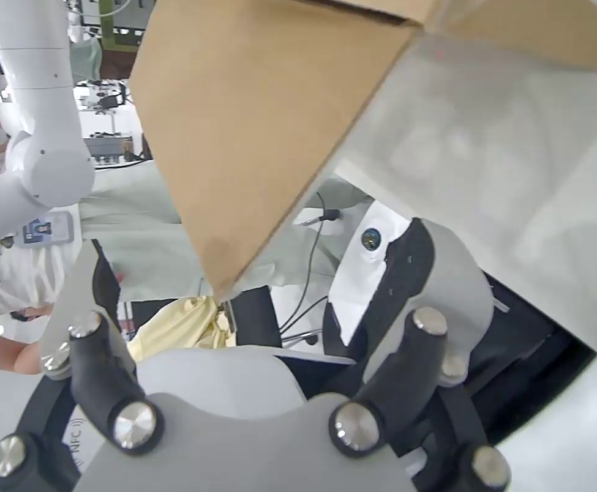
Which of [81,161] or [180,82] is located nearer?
[180,82]

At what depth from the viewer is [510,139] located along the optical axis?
0.681ft

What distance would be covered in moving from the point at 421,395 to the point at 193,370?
0.988 ft

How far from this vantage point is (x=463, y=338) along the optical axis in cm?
8.3

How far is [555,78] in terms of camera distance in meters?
0.178

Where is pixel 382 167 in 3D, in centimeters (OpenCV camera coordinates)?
(8.5, -8.0, 30.9)

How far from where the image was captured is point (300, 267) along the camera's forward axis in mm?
791

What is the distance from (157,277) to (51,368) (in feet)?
2.075

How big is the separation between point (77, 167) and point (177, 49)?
26.9 centimetres

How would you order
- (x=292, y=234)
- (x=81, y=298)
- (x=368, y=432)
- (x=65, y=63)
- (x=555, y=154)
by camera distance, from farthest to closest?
(x=292, y=234) > (x=65, y=63) > (x=555, y=154) > (x=81, y=298) > (x=368, y=432)

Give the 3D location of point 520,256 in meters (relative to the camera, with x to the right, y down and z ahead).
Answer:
(0.158, 0.007, 0.223)

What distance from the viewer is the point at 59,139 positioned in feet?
1.091

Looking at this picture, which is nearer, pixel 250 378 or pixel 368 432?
pixel 368 432

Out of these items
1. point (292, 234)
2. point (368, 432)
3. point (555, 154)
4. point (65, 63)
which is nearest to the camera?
point (368, 432)

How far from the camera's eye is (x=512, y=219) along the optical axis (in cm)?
22.1

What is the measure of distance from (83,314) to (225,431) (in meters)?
0.052

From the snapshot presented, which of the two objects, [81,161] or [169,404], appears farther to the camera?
[81,161]

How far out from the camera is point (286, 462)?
56 mm

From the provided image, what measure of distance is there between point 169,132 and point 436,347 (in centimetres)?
20.2

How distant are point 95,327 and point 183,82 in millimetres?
186

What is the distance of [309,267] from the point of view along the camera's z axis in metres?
0.803

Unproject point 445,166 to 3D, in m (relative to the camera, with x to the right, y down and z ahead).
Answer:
(0.121, -0.066, 0.253)

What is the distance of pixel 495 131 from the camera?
0.215 meters
